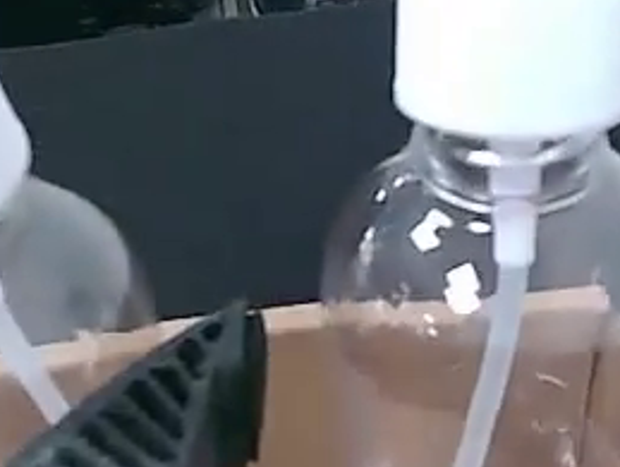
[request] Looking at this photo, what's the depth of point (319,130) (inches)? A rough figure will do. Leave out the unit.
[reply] 10
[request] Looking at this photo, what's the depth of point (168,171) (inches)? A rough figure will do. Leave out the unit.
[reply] 10
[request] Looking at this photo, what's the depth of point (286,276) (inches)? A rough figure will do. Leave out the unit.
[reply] 9
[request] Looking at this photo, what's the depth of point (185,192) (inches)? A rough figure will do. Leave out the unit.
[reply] 10
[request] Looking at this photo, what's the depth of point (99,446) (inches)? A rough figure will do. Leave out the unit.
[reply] 4
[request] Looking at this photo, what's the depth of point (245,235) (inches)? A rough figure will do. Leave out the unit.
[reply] 9
